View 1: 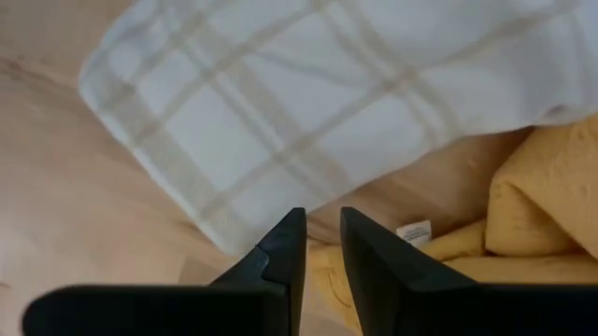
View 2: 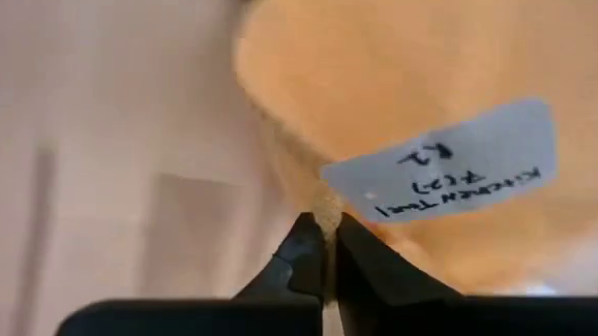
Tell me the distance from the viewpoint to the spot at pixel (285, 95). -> 17.6 centimetres
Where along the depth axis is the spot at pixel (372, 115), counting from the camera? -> 19.4 centimetres
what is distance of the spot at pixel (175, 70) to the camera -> 15.7 centimetres
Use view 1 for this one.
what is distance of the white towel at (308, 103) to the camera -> 15.5 centimetres
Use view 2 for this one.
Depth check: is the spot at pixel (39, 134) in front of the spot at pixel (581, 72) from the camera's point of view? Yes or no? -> yes
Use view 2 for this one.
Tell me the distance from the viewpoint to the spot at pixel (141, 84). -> 15.4 centimetres
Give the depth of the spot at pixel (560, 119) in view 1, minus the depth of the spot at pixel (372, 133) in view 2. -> -5.3 centimetres
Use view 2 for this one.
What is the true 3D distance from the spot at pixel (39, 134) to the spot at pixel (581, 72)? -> 29.5 centimetres
